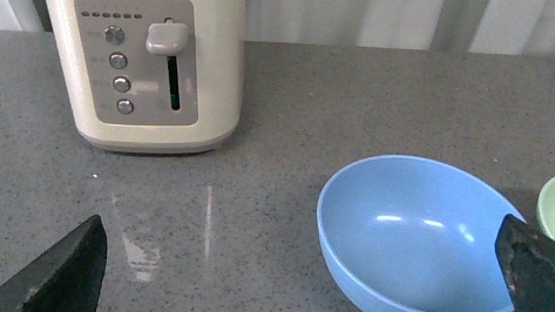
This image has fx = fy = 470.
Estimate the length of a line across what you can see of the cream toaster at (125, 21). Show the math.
Physical size ≈ 14.6 cm
Endpoints: (52, 20), (244, 25)
Apparent size = √((244 - 52)² + (25 - 20)²) = 192 px
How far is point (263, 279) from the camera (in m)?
0.320
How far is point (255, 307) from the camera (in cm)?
30.3
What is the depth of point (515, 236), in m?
0.092
